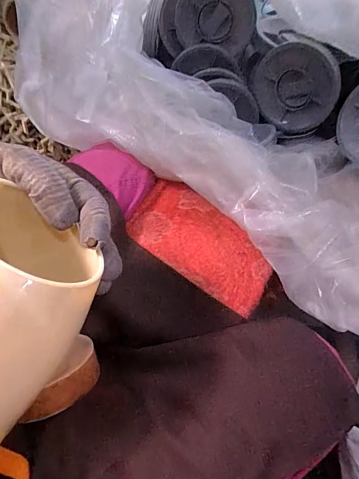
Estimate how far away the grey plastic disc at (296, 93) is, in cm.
53.5
